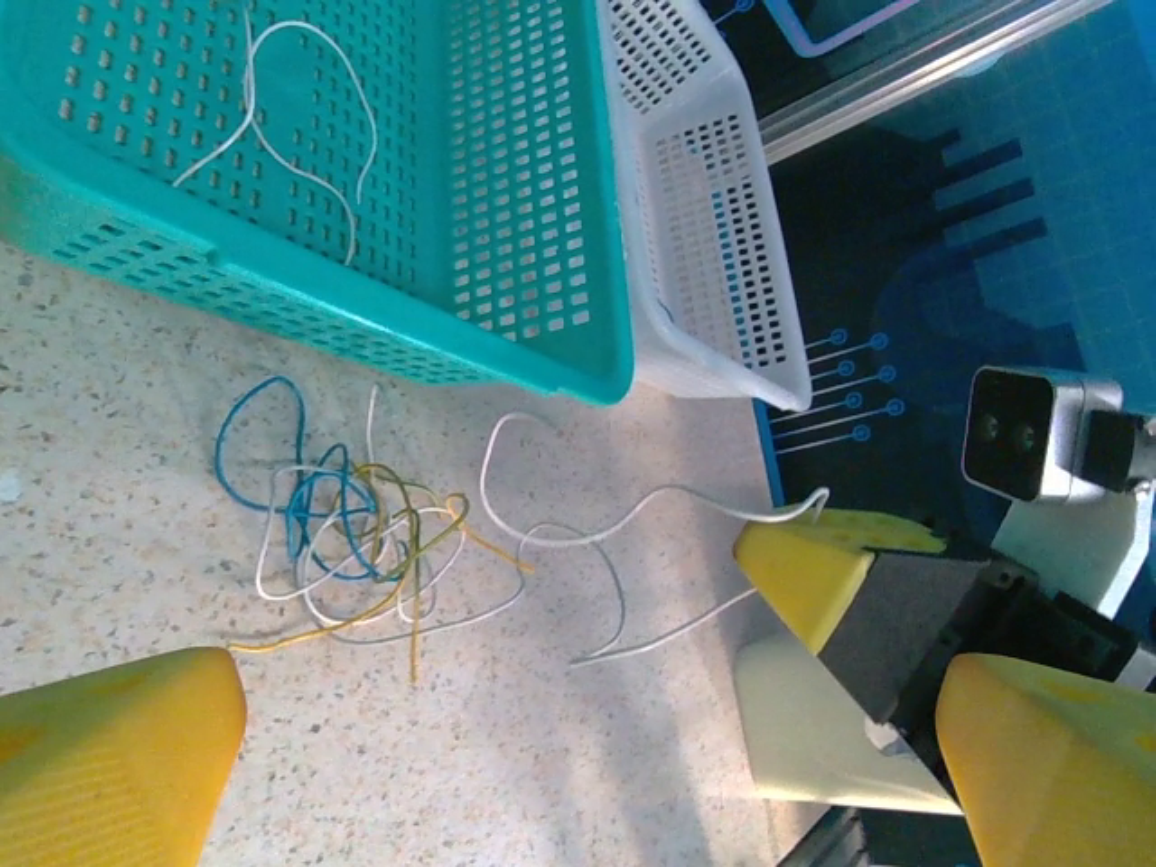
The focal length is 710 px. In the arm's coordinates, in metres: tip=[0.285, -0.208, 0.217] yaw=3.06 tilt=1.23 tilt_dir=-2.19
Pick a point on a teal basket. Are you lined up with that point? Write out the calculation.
Teal basket: at (488, 271)
Spot straight below the gripper: (6, 735)
Offset right in the image ≈ 0.132 m
Offset up in the image ≈ 0.238 m
Image right, in the arm's axes = (cos(yaw), sin(yaw)) = (cos(3.06), sin(3.06)) = (-0.997, 0.082)
Image up, in the arm's axes = (-sin(yaw), cos(yaw)) = (-0.082, -0.997)
Move = offset right × image right + offset up × image up = 0.132 × (-0.997, 0.082) + 0.238 × (-0.082, -0.997) = (-0.151, -0.226) m
Goal = tip + move = (0.285, -0.208) + (-0.151, -0.226) = (0.134, -0.434) m
Distance to move = √((-0.151)² + (-0.226)²) = 0.272 m
Lined up (within 0.02 m)? 0.272 ≥ 0.02, so no
